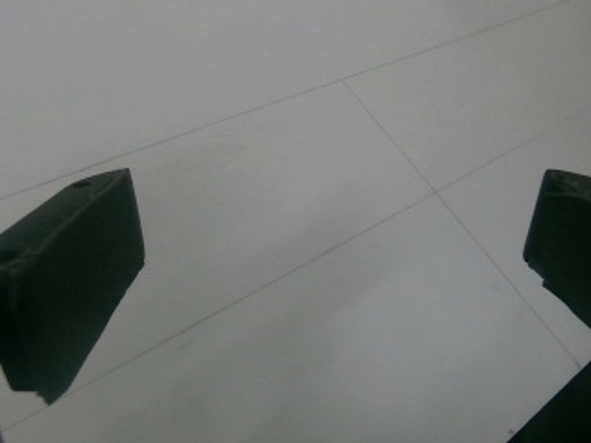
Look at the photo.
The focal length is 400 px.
**I need the depth offset of the spot at <427, 325> relative to the spot at <590, 213>, please.**
4.4 inches

**Tell me how far into the scene the spot at <327, 172> sits, measured from the camera.**
8.4 inches

**Compare the depth of the spot at <272, 102> and the spot at <364, 371>. Which is farther?**
The spot at <272, 102>

**How far away from the viewer does the spot at <150, 299> sit?**
6.6 inches

**For this image, determine the depth of the spot at <508, 137>.**
9.7 inches

